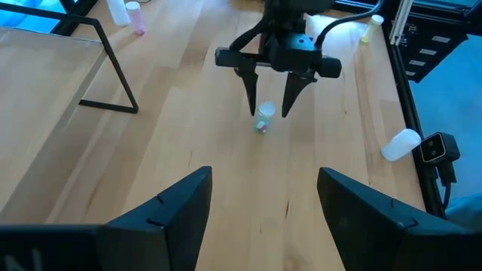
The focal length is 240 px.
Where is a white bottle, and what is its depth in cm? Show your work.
Pixel: (404, 142)
Endpoints: (385, 157), (416, 132)
Size in the image = √((416 − 385)² + (157 − 132)²) = 40 px
Physical size ≈ 6.6 cm
Depth = focal length × physical size / size in the image = 240 × 6.6 / 40 = 39.6 cm
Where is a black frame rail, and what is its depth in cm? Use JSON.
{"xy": [83, 19], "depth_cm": 27.8}
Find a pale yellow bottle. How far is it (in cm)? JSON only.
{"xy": [375, 22], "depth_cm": 56.3}
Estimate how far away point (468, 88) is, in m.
1.676
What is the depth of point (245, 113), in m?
0.460
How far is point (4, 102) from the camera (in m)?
0.254
